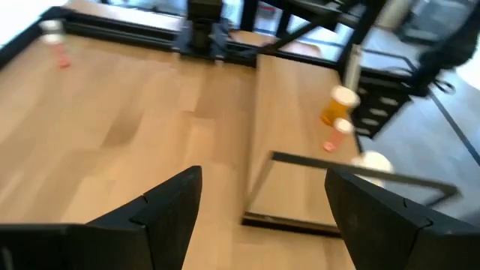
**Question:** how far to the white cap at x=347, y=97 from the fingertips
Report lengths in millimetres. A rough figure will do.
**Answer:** About 382 mm.

